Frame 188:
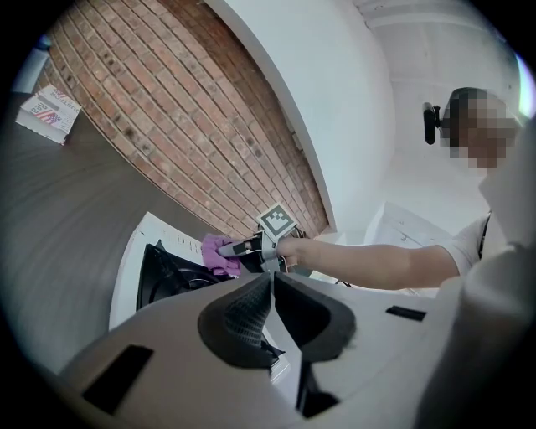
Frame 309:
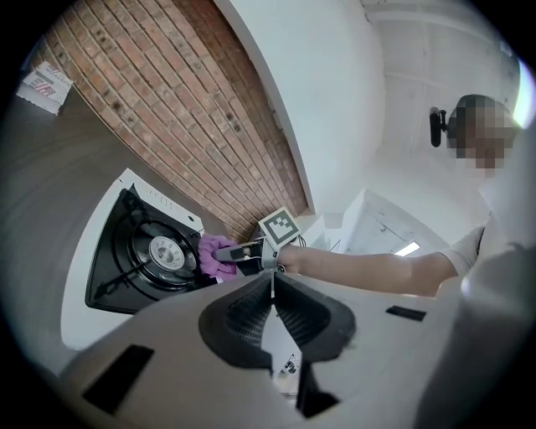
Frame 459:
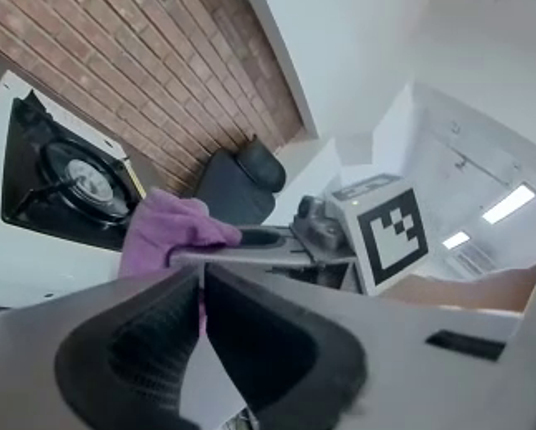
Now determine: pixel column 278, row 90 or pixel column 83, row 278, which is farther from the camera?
pixel column 278, row 90
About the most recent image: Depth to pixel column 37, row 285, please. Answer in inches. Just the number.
5.2
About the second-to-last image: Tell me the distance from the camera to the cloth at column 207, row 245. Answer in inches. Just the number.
10.1
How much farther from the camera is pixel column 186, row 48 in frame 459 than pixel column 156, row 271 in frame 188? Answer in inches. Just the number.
21.3
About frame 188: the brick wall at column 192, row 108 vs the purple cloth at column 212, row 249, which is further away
brick wall
